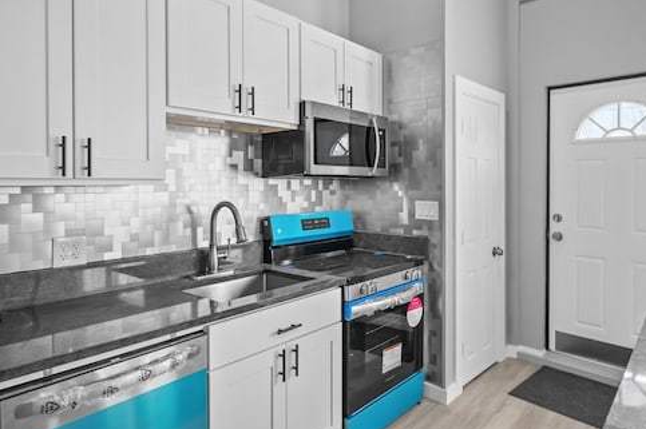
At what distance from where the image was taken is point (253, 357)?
1.81 metres

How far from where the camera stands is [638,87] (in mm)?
2809

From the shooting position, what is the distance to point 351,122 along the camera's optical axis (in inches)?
102

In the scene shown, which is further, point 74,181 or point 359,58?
point 359,58

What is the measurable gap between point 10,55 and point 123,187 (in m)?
0.76

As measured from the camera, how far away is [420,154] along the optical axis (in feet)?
9.25

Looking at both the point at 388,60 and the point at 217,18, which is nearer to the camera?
the point at 217,18

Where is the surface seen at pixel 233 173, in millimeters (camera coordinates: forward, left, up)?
(2523, 512, 243)

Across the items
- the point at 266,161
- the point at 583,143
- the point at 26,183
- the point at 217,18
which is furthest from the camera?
the point at 583,143

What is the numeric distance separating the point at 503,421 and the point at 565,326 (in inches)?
44.0

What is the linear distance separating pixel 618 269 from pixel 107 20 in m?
3.40

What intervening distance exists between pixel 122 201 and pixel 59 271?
395 mm

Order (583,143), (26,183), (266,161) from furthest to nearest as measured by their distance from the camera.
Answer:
(583,143) > (266,161) > (26,183)

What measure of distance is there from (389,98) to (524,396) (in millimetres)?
2169

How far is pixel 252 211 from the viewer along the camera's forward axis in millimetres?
2635

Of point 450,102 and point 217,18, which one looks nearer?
point 217,18

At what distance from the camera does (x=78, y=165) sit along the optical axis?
1.59m

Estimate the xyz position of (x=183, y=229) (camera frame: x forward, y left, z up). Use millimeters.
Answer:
(2304, 717, -71)

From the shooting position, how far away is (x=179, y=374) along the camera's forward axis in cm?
155

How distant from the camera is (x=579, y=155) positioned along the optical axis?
311 cm

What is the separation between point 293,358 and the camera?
197 cm

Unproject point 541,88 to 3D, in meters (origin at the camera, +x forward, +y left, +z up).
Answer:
(3.22, -1.67, 0.97)

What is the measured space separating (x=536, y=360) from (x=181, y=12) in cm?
336
